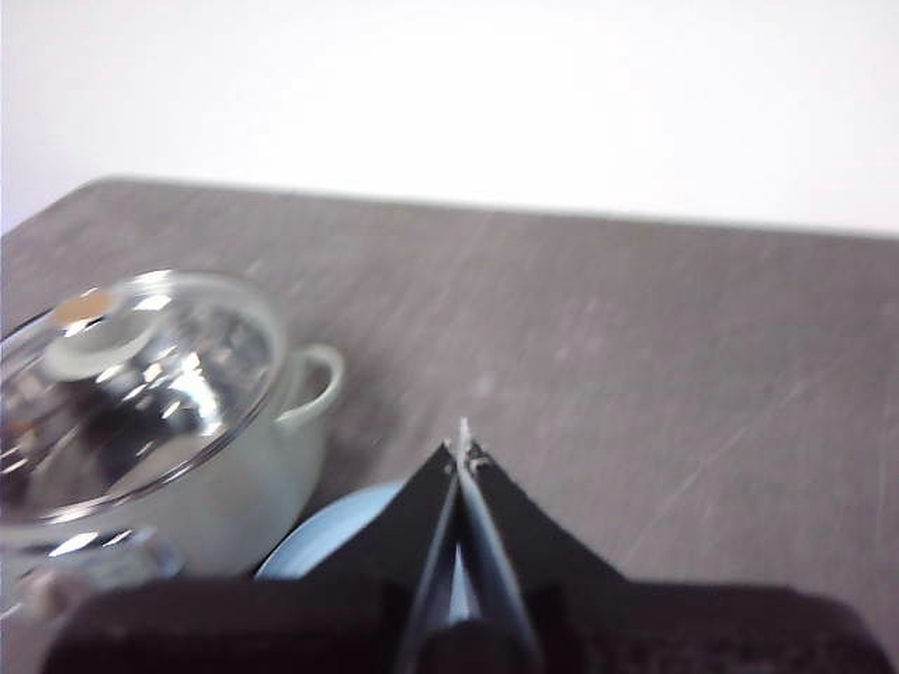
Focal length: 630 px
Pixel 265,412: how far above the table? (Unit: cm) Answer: 12.8
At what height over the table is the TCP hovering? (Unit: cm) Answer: 31.4
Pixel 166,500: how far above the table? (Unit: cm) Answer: 12.3
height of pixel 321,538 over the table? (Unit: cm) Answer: 1.8
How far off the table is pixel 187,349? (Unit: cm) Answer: 8.5
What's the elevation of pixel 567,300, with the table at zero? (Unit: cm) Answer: 0.0
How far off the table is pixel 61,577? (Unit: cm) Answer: 10.2
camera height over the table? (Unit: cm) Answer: 41.9
